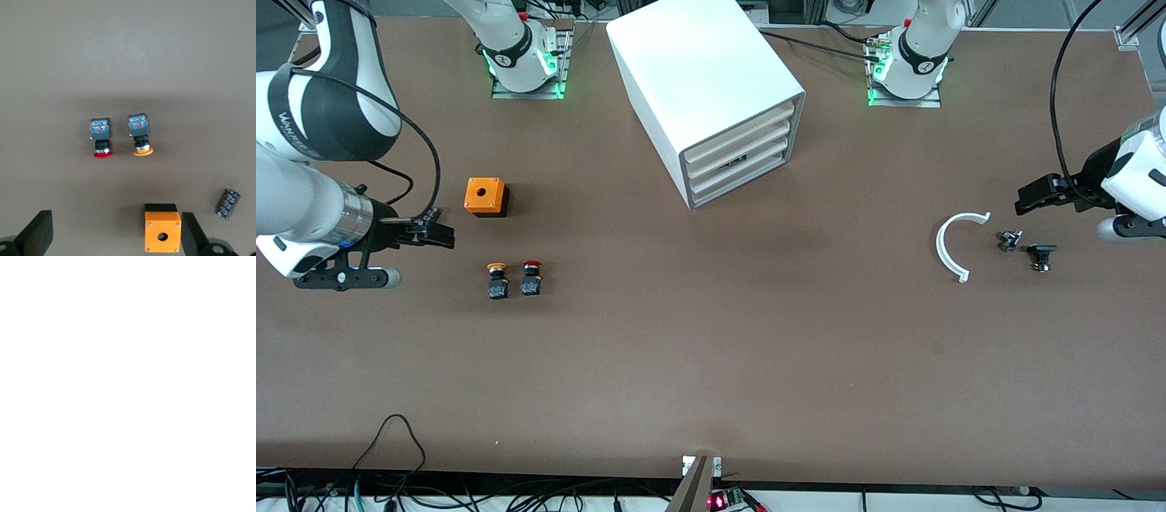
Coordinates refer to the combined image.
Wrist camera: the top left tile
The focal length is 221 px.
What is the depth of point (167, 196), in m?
0.50
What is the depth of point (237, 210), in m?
0.51
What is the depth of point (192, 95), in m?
0.43
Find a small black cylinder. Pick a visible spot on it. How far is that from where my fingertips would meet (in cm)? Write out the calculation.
Where the fingertips would meet: pixel (118, 217), depth ≈ 16.4 cm
Small black cylinder: pixel (228, 204), depth ≈ 47.5 cm
Forward = object depth - fingertip depth = 47.5 - 16.4 = 31.1 cm
Right of the fingertips ≈ 21.7 cm
Down from the fingertips ≈ 8.6 cm
Straight-line distance = √(forward² + right² + down²) = √(31.1² + 21.7² + 8.6²) = 38.9 cm
